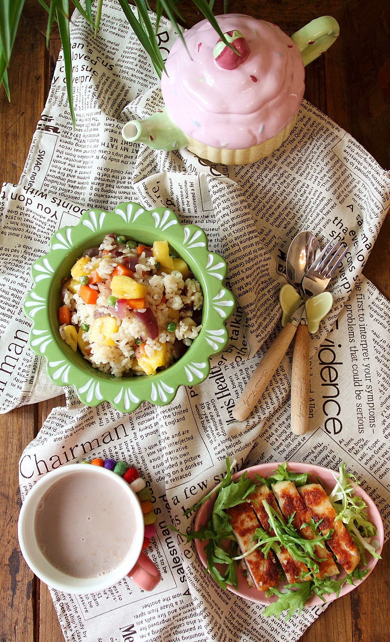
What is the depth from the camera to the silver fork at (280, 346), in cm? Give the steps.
Opposite edges: (338, 242), (234, 417)
Real span across the line of sight ≈ 18.5 cm
Span in the image = √((338 - 234)² + (417 - 242)²) = 204 px
Focal length ≈ 720 px
Distance from the camera = focal length · real span / span in the image = 720 · 18.5 / 204 = 65.3 cm
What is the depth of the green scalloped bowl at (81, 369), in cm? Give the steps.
Opposite edges: (23, 306), (234, 306)
Real span across the line of sight ≈ 17.1 cm
Span in the image = 234 - 23 = 211 px
Distance from the camera = focal length · real span / span in the image = 720 · 17.1 / 211 = 58.4 cm
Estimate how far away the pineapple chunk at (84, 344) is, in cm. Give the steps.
Opposite edges: (80, 327), (85, 357)
Real span across the line of sight ≈ 2.5 cm
Span in the image = √((85 - 80)² + (357 - 327)²) = 30 px
Distance from the camera = focal length · real span / span in the image = 720 · 2.5 / 30 = 60.0 cm
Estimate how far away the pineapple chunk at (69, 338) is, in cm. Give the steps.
Opposite edges: (74, 326), (73, 351)
Real span across the line of sight ≈ 2.1 cm
Span in the image = √((74 - 73)² + (351 - 326)²) = 25 px
Distance from the camera = focal length · real span / span in the image = 720 · 2.1 / 25 = 60.5 cm
